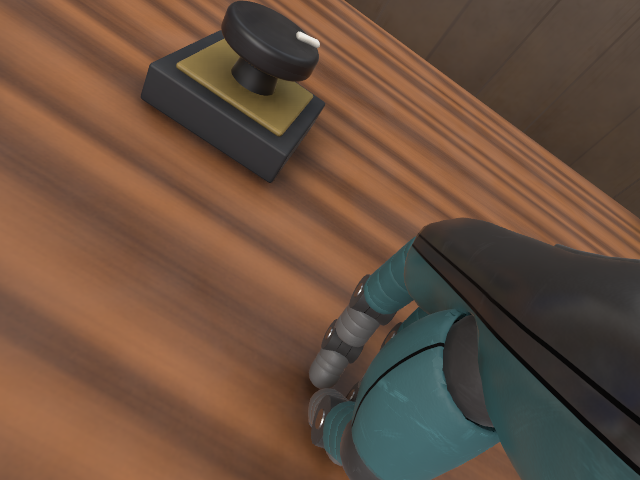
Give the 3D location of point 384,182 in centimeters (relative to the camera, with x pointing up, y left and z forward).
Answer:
(4.6, -5.1, 34.5)

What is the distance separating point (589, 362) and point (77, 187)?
20.5 centimetres

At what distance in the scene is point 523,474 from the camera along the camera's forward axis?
0.068 meters

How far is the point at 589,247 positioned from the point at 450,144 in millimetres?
199

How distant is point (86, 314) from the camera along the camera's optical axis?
0.163 metres

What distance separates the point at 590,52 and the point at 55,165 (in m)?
1.642

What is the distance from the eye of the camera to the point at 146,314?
175 millimetres

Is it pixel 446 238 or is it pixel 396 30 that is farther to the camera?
pixel 396 30

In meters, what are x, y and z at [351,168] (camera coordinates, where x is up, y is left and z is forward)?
(0.055, -0.024, 0.333)

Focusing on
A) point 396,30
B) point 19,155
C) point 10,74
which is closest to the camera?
point 19,155

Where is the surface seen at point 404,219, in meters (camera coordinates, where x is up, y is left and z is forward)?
(0.015, -0.063, 0.325)

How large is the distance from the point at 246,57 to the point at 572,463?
0.783 feet

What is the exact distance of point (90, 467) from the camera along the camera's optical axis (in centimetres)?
13.5

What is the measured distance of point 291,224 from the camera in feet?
0.839

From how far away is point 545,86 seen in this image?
1477 mm

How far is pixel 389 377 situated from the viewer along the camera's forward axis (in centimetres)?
9.4

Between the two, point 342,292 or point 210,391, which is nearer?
point 210,391

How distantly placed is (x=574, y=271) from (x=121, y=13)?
0.339 metres

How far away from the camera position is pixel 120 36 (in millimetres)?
288

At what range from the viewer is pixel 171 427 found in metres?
0.154

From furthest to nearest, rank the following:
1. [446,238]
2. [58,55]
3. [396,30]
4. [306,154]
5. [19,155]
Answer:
1. [396,30]
2. [306,154]
3. [58,55]
4. [19,155]
5. [446,238]

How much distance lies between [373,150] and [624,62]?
1449 millimetres

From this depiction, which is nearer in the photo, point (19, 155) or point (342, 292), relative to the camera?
point (19, 155)
